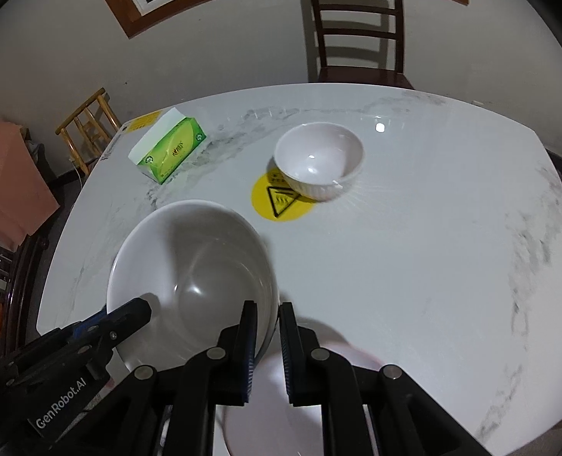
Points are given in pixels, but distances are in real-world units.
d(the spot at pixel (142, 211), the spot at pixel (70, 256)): 0.251 m
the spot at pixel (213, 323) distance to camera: 0.159 m
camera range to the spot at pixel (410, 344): 0.211 m
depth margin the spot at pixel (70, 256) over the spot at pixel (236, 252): 0.220 m
